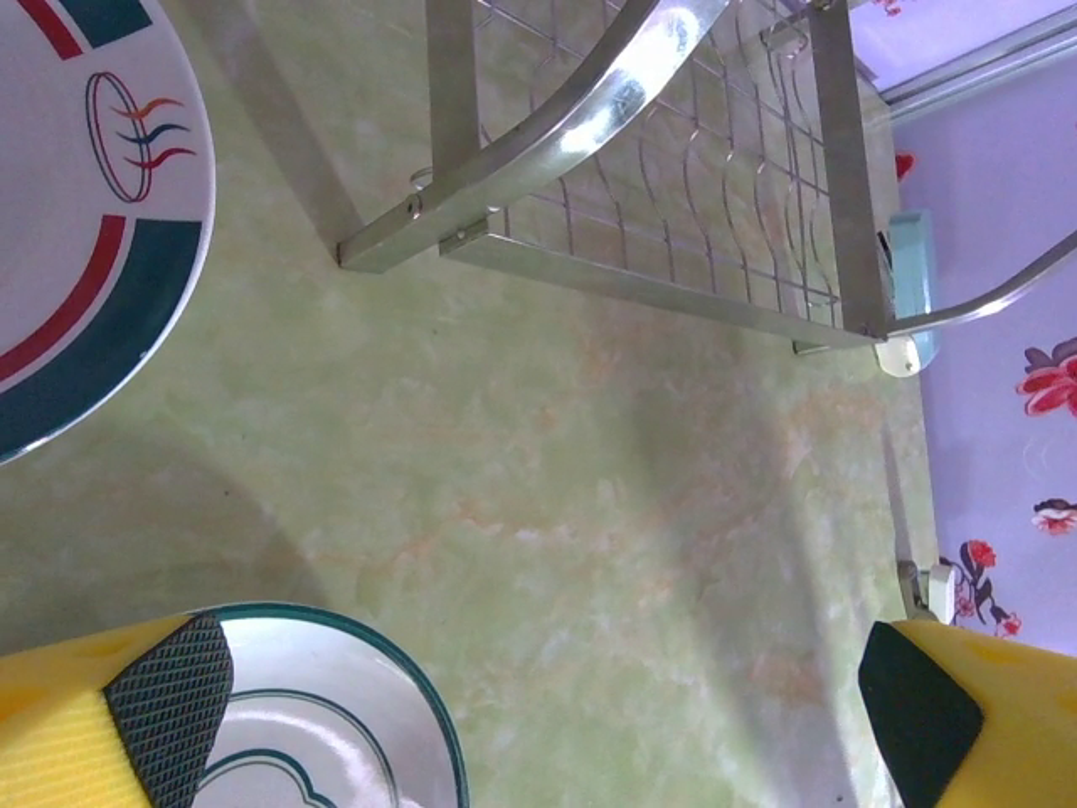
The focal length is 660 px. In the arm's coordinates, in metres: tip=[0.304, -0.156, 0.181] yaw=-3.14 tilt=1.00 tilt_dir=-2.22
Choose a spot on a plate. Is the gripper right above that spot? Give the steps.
Plate: pixel (106, 155)
Spot straight below the gripper: (202, 573)
Error right in the image ≈ -0.047 m
Error up in the image ≈ 0.126 m
Image right, in the arm's axes = (cos(yaw), sin(yaw)) = (cos(-3.14), sin(-3.14)) = (-1.000, -0.002)
Image up, in the arm's axes = (-sin(yaw), cos(yaw)) = (0.002, -1.000)
Move = error right · image right + error up · image up = -0.047 · (-1.000, -0.002) + 0.126 · (0.002, -1.000) = (0.047, -0.126) m
Goal = tip + move = (0.304, -0.156) + (0.047, -0.126) = (0.351, -0.282) m
Distance to move = √(0.047² + (-0.126)²) = 0.134 m
Lined up (within 0.02 m)? 0.134 ≥ 0.02, so no
